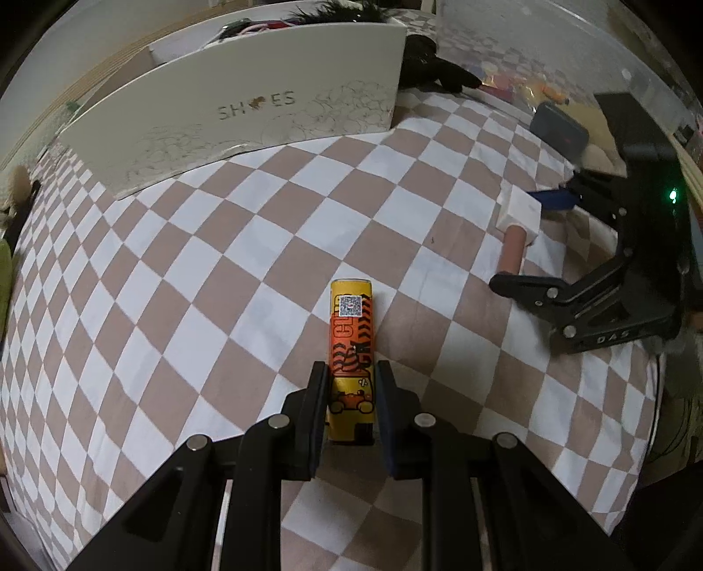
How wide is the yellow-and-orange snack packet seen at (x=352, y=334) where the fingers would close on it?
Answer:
Edge to edge, the yellow-and-orange snack packet seen at (x=352, y=334) spans 2.0cm.
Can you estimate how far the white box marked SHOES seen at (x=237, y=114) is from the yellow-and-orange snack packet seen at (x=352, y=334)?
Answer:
Measured in 3D, the distance from the yellow-and-orange snack packet seen at (x=352, y=334) to the white box marked SHOES seen at (x=237, y=114) is 20.1cm.
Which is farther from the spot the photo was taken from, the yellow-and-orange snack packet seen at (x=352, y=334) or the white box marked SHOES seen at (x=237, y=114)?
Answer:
Of the yellow-and-orange snack packet seen at (x=352, y=334) and the white box marked SHOES seen at (x=237, y=114), the camera is farther from the white box marked SHOES.
